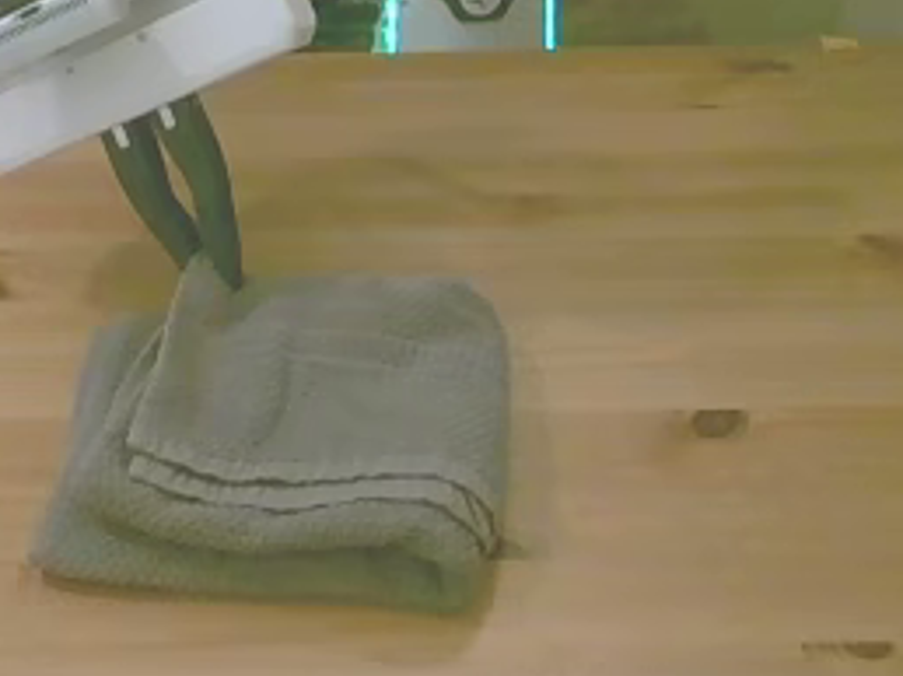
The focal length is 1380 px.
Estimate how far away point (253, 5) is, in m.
0.658
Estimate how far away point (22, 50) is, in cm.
70.9
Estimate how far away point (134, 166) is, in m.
0.706
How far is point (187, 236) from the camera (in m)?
0.715
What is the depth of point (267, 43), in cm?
66.0
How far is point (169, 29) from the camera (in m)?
0.676
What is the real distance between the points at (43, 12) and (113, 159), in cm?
8.3
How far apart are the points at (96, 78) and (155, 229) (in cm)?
8.3
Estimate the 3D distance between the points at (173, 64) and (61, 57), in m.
0.062
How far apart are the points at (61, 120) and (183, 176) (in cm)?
7.0
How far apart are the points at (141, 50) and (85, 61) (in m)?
0.032
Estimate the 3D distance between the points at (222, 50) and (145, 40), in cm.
4.1
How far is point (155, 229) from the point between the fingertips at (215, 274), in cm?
3.9
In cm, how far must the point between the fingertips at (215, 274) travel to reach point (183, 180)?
5.5
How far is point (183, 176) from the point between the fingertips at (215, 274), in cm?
5.7
